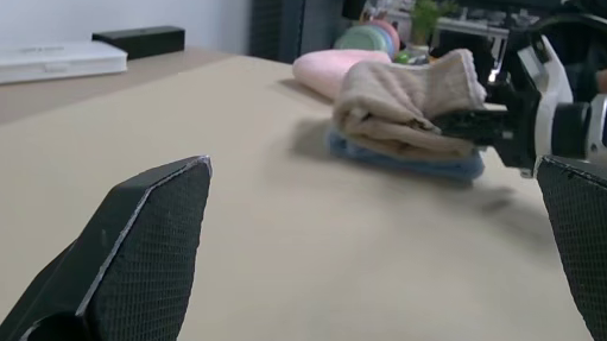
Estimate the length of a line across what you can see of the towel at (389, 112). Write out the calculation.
Physical size: about 14.2 cm
Endpoints: (334, 120), (484, 100)
Size in the image = sqrt((484 - 334)^2 + (120 - 100)^2) = 151 px
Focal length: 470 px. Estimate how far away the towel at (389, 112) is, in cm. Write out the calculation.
Depth = focal length * physical size / size in the image = 470 * 14.2 / 151 = 44.2 cm
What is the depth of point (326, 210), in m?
0.348
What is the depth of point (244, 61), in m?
0.817
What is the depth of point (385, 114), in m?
0.440
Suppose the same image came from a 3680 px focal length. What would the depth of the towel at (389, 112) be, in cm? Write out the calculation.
Depth = focal length * physical size / size in the image = 3680 * 14.2 / 151 = 346.1 cm
